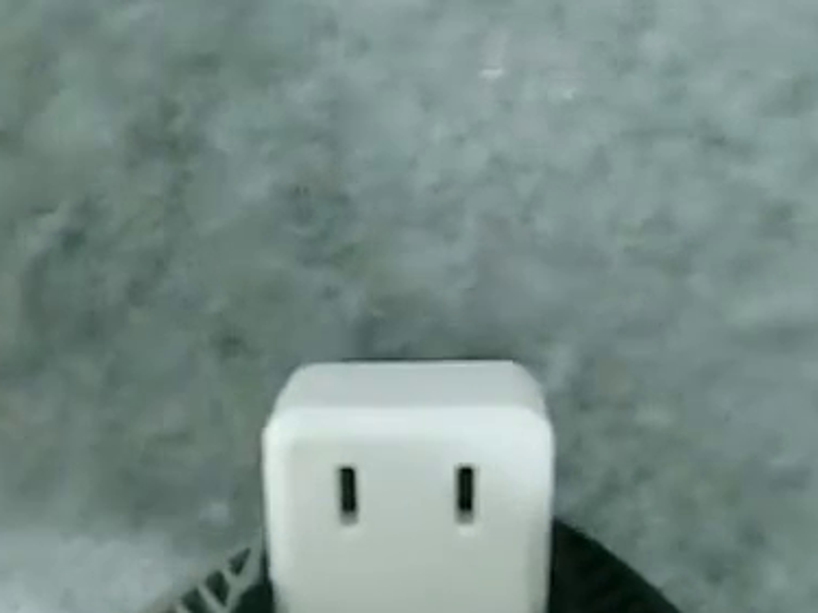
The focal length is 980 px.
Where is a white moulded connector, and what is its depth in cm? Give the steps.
Pixel: (404, 470)
Edge pixels: (275, 594), (546, 594)
Size in the image = 546 − 275 = 271 px
Physical size ≈ 2.9 cm
Depth = focal length × physical size / size in the image = 980 × 2.9 / 271 = 10.5 cm
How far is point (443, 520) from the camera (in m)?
0.102
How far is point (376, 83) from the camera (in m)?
0.110
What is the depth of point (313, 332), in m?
0.119
